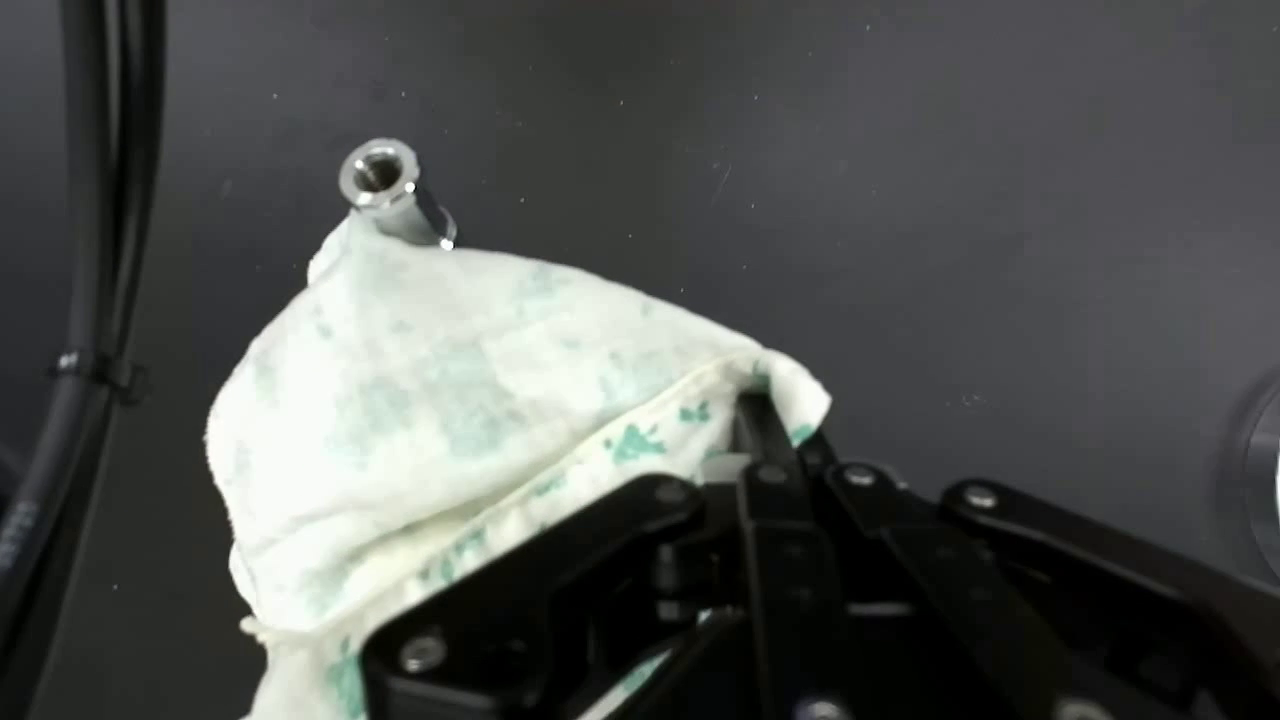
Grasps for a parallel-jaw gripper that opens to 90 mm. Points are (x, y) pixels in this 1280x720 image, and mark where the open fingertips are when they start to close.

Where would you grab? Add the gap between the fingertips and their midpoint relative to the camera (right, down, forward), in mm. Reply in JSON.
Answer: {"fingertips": [[366, 275], [474, 151]], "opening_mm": 37, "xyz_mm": [-51, -34, 166]}

